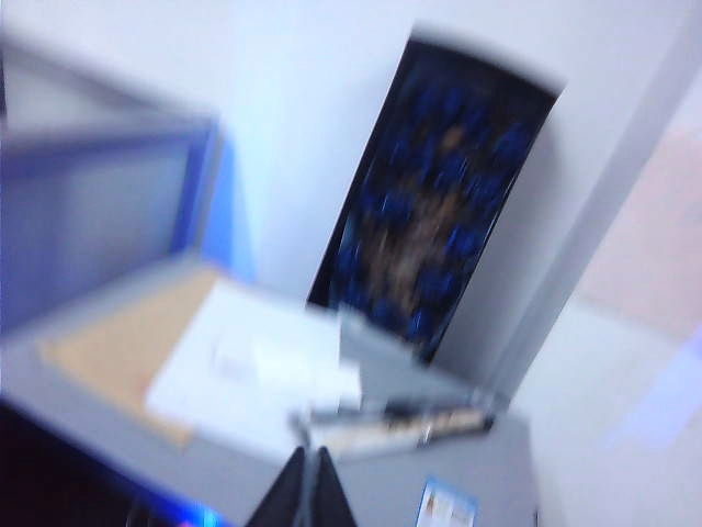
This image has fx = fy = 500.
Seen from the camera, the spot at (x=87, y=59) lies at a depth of 93.5 centimeters.
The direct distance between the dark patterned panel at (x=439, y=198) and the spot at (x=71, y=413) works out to 53.5 centimeters.
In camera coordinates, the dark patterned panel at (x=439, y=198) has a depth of 73.2 centimeters.
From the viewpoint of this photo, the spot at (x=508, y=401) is 69.5 centimeters away.
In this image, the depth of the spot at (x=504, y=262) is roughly 82.0 centimeters.
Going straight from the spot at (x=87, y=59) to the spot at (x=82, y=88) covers 5.7 centimeters.
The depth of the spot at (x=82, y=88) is 92.7 centimeters.
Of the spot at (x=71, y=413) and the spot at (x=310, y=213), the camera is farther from the spot at (x=310, y=213).
